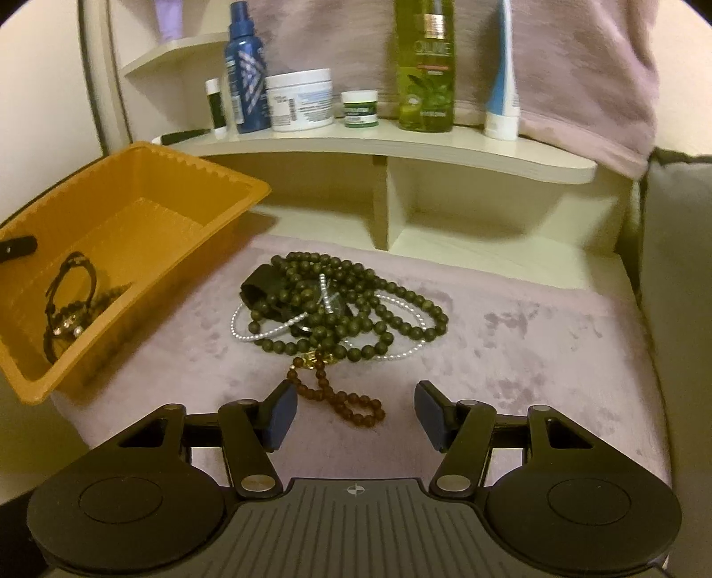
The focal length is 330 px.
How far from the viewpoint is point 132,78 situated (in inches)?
10.70

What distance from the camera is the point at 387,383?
17.8cm

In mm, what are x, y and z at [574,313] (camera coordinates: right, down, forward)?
(160, 5, 205)

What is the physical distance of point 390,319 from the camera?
21.0 cm

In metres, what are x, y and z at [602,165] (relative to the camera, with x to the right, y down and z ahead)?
(0.207, -0.117, 0.202)

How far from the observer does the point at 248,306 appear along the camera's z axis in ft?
0.742

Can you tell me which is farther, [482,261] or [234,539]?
[482,261]

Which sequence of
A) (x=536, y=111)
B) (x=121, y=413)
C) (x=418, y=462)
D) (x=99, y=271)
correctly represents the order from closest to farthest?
1. (x=418, y=462)
2. (x=121, y=413)
3. (x=536, y=111)
4. (x=99, y=271)

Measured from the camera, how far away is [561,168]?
0.179 m

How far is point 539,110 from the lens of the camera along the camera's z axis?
211 mm

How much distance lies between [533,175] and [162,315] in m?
0.293

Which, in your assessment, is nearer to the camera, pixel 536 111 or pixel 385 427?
pixel 385 427

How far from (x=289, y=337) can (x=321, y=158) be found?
0.771 ft

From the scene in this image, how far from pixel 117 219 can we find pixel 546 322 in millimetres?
434

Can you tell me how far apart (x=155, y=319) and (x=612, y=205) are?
421 millimetres

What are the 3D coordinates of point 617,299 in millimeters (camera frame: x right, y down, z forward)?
(219, -6, 214)

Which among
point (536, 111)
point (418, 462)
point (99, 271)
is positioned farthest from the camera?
point (99, 271)

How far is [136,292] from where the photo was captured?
179mm

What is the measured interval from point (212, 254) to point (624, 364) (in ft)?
1.093

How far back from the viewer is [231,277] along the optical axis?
266 millimetres

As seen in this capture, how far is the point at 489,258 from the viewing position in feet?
0.893

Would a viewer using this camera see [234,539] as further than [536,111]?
No

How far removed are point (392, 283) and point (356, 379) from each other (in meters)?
0.081
